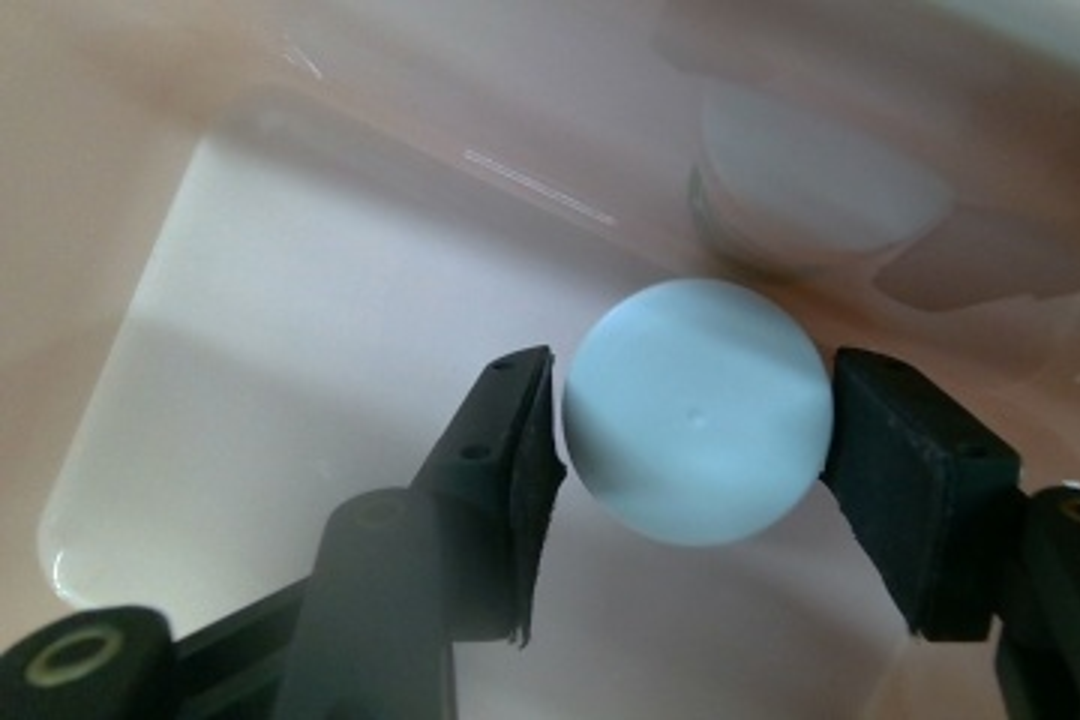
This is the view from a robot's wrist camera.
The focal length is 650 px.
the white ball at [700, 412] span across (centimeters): 3
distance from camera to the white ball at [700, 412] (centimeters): 8
